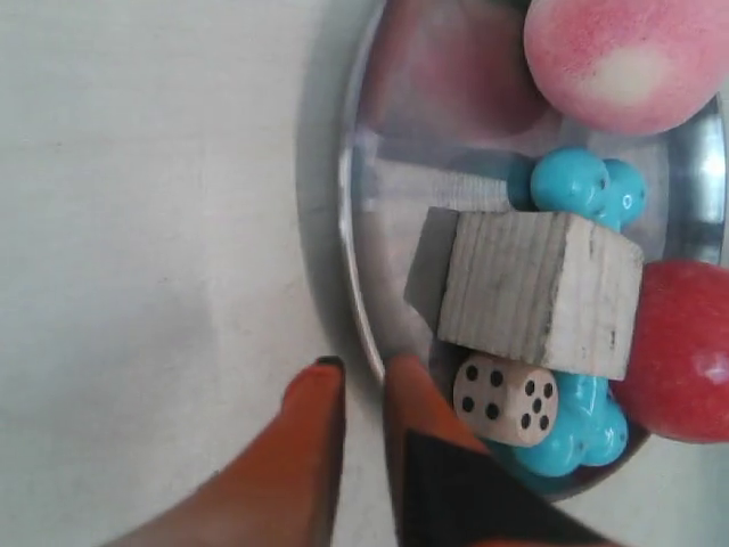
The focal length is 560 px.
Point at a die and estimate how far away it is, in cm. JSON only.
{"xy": [506, 398], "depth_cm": 20.0}
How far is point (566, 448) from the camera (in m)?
0.21
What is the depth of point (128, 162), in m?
0.15
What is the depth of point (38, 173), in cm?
13.8
